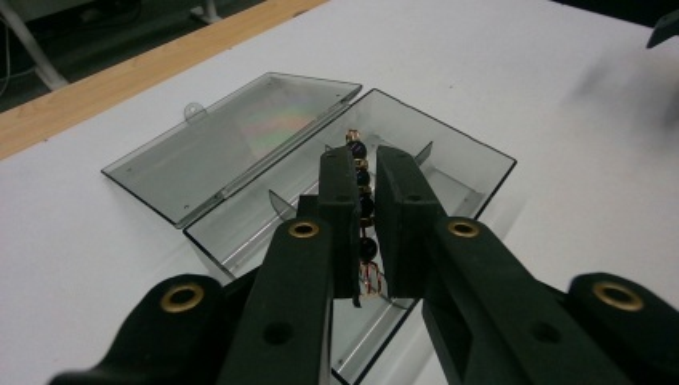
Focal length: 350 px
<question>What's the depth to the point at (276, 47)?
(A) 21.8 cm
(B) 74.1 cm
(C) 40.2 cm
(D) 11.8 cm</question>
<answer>C</answer>
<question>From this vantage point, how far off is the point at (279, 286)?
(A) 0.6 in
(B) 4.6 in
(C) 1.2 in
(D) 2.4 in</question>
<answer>D</answer>
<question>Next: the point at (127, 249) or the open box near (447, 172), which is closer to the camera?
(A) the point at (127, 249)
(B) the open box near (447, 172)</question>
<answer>A</answer>
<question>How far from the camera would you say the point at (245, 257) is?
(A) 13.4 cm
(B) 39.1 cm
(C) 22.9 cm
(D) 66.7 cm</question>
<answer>C</answer>
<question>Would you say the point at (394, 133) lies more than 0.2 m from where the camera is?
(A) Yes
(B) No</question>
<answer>A</answer>
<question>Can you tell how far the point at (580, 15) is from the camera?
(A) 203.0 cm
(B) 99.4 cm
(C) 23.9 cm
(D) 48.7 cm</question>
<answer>D</answer>
